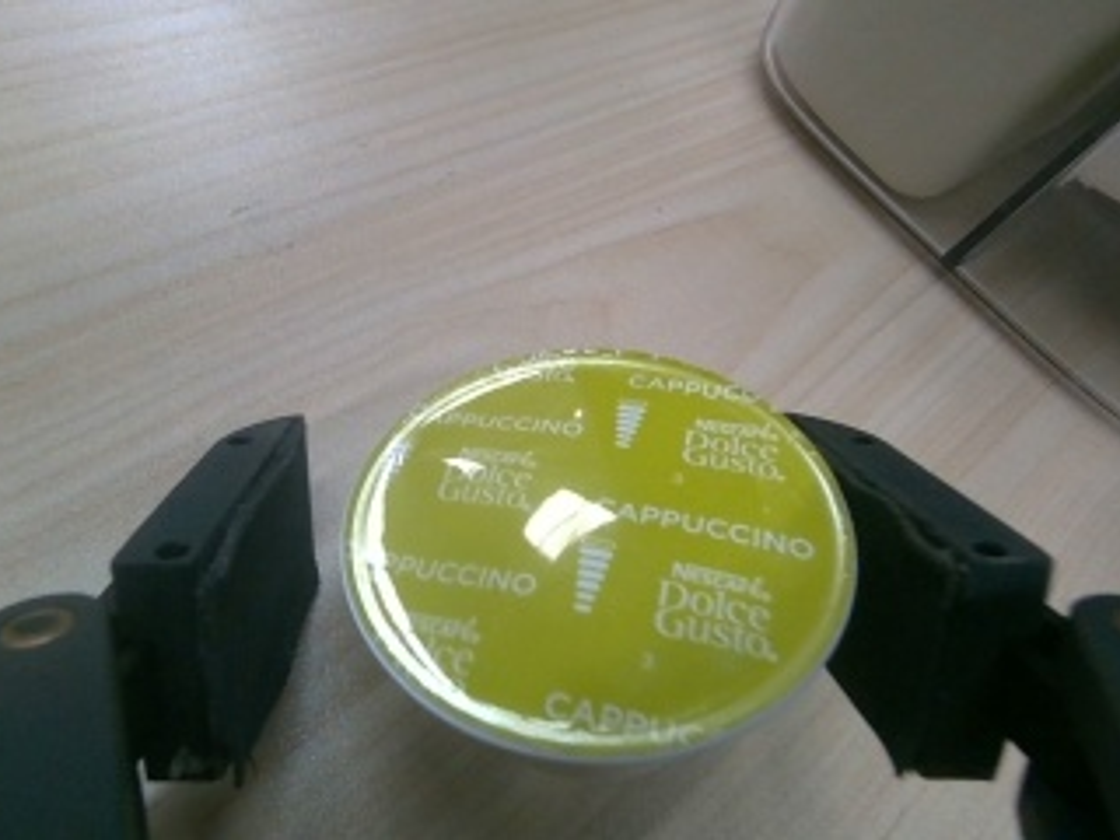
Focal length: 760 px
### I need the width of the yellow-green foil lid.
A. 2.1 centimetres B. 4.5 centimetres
B. 4.5 centimetres

